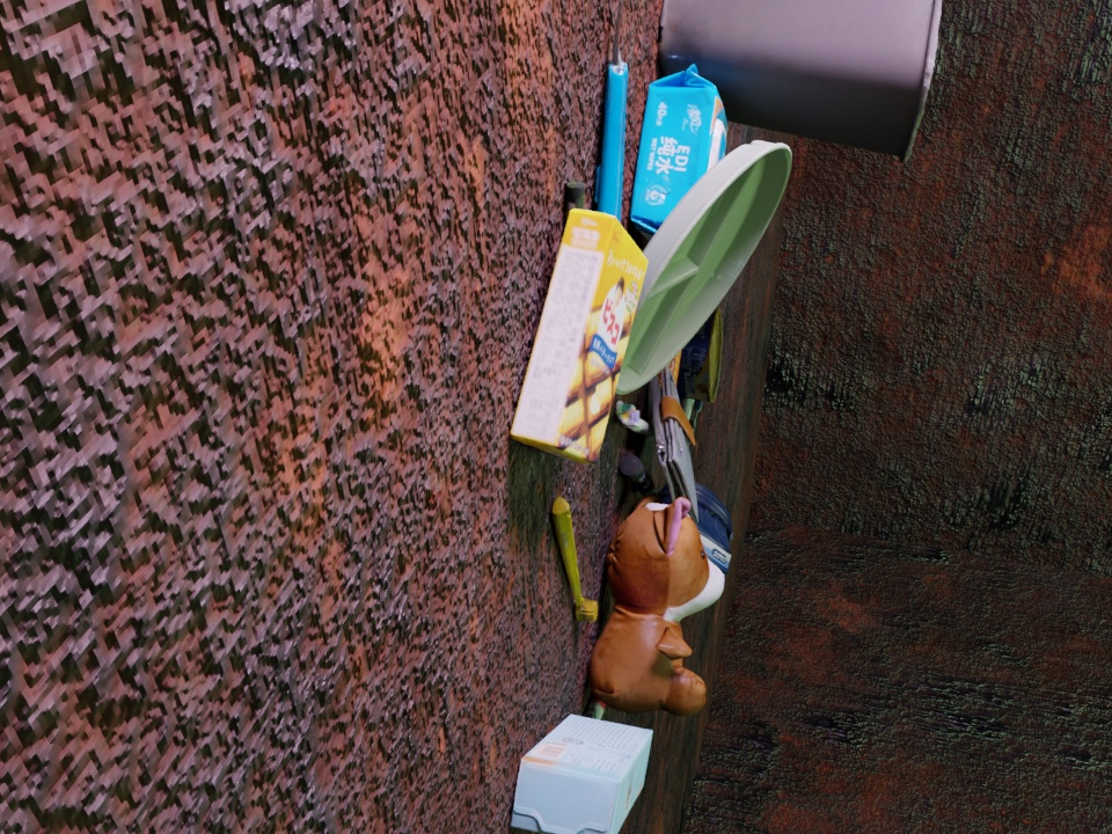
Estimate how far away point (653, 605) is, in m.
0.903
